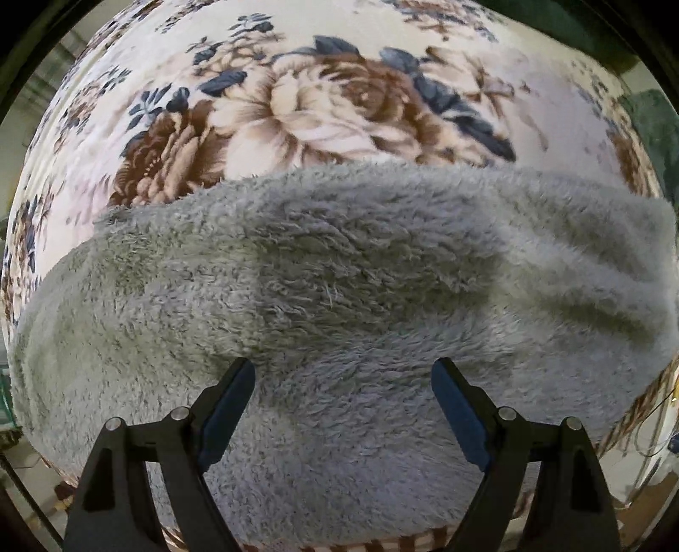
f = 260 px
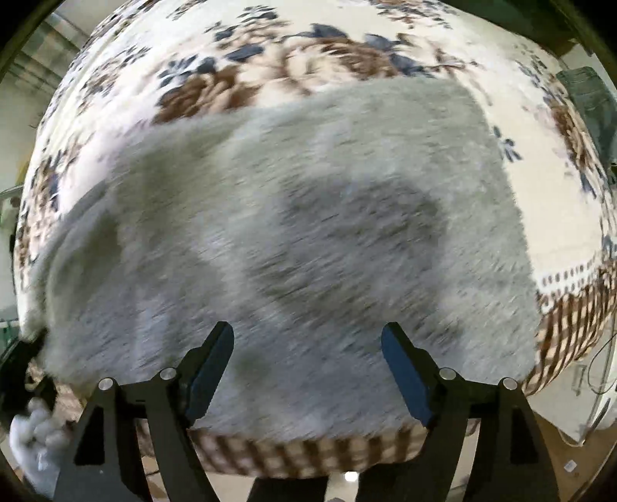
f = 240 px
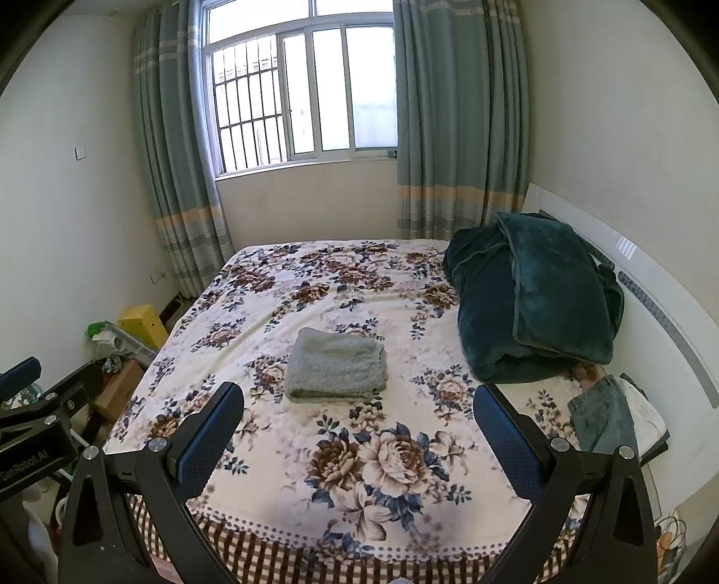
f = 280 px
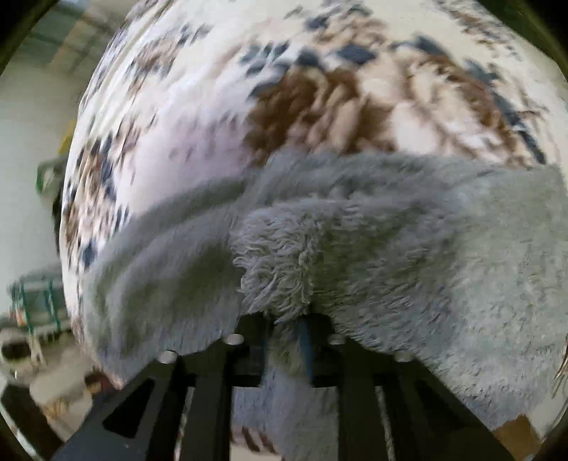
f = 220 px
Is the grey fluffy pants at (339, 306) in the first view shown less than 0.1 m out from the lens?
No
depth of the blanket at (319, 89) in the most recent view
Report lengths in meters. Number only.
0.070
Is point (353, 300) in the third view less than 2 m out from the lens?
Yes
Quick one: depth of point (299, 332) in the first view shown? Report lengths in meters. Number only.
0.129
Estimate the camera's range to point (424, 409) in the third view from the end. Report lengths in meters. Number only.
0.062
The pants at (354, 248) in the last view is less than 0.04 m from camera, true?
No
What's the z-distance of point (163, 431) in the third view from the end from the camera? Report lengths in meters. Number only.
0.045
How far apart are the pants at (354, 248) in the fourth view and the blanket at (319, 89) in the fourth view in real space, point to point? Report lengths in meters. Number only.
0.063
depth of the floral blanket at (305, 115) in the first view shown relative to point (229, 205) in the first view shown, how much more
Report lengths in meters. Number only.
0.036
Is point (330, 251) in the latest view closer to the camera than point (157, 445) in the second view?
No
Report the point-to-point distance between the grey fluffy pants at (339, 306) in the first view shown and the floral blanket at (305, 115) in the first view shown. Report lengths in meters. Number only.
0.148
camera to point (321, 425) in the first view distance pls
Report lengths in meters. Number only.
0.127
